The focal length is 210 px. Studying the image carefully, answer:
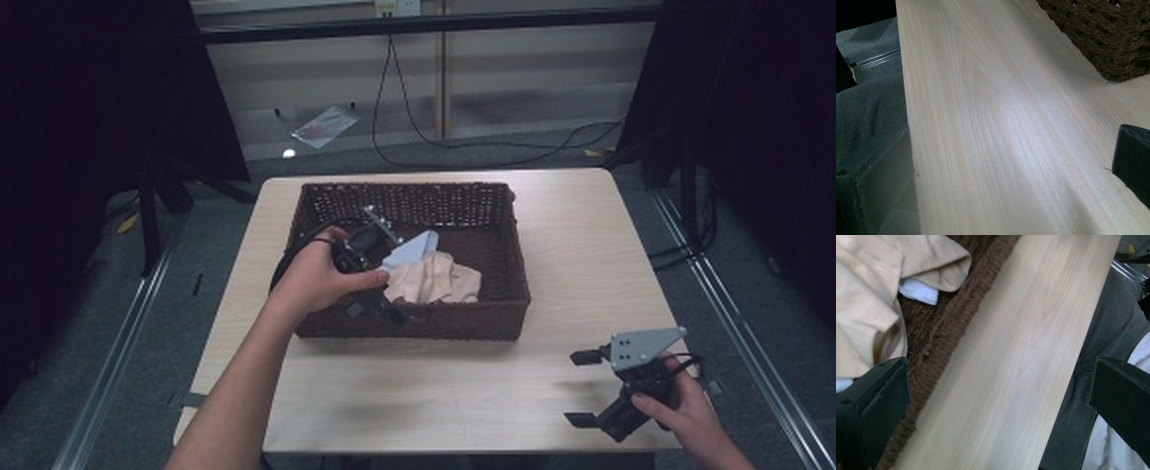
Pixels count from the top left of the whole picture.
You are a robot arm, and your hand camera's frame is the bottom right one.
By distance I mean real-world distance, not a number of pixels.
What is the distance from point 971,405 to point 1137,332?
360 mm

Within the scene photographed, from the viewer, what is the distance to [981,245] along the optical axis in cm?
25.6

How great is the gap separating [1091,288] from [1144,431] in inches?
11.68

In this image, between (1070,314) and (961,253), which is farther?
(1070,314)

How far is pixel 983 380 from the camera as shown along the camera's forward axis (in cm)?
24.6

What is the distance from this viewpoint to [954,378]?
23.3cm

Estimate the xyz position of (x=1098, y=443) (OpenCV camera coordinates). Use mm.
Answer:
(177, 153, 370)

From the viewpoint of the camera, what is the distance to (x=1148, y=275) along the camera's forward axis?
1.241 metres

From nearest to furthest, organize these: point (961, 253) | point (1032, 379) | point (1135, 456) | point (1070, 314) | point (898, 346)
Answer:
1. point (898, 346)
2. point (961, 253)
3. point (1032, 379)
4. point (1070, 314)
5. point (1135, 456)

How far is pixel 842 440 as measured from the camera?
0.187 feet

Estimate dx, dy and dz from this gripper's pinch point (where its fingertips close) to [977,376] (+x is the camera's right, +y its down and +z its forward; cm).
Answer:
(-1.9, 2.0, 13.0)

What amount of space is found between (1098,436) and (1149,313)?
301 millimetres

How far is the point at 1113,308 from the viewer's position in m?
0.407

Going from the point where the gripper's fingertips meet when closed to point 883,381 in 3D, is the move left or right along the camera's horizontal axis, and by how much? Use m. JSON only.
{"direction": "left", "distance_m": 0.040}

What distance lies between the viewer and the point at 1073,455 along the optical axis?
37.0 cm

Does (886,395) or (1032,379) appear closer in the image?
(886,395)

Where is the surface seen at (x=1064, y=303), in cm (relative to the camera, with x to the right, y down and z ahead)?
(9.8, -6.9, 30.3)

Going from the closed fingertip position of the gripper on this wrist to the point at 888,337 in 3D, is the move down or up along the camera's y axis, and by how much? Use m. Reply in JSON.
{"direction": "up", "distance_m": 0.021}

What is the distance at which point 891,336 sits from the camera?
0.185 m

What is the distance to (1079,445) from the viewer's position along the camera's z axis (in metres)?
0.368

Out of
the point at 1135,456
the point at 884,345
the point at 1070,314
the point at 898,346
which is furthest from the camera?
the point at 1135,456

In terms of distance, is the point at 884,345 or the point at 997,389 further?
the point at 997,389

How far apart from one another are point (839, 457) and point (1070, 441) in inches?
14.55

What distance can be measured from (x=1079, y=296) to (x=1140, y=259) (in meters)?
1.112

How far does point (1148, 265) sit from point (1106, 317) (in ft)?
3.768

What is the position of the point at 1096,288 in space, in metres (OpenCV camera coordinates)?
(0.154, -0.096, 0.329)

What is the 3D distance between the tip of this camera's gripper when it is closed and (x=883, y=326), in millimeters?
108
